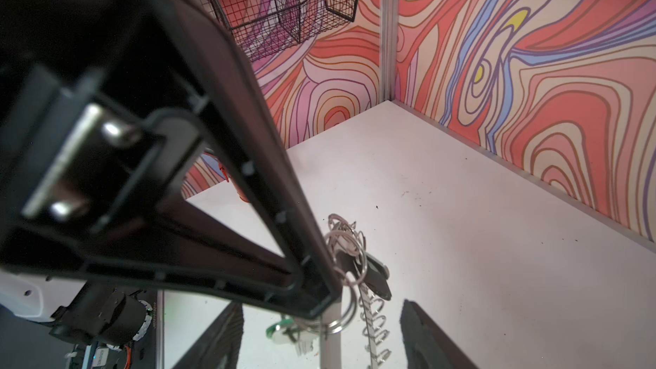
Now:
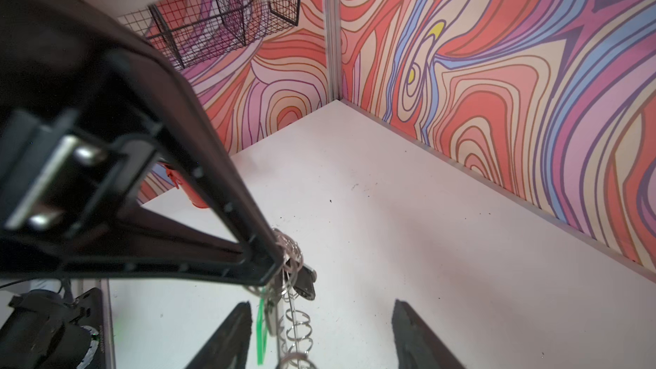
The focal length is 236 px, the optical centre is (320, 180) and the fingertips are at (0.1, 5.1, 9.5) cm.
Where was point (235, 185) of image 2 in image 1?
[291, 189]
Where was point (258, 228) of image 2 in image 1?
[314, 247]
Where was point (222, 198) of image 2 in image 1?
[274, 204]
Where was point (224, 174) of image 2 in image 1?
[280, 173]
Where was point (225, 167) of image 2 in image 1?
[281, 165]
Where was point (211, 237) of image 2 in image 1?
[257, 247]
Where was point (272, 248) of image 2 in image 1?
[329, 274]
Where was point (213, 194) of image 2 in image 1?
[264, 198]
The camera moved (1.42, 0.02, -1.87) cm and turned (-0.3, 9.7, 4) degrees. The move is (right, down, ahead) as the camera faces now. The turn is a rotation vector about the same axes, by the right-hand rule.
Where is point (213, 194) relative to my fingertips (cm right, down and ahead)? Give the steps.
Match in image 1: (264, 198)
Lens distortion: small
With the camera's turn undone = (264, 198) rotated by (0.3, -9.7, -4) degrees = (221, 203)
Disparity in y = 203 - 194 = 9 px, too small to triangulate
Estimated depth ≈ 8.2 cm
Right of the camera = (x - centre x) · depth / focal length = (213 - 320) · 8.2 / 236 = -3.7 cm
Down from the camera = (y - centre y) · depth / focal length = (194 - 180) · 8.2 / 236 = 0.5 cm
From the fingertips = (right, down, depth) - fingertips = (-3.7, 0.5, 8.2) - (0.1, 5.1, 9.5) = (-3.8, -4.6, -1.3) cm
Would the fingertips close on that exact spot? no
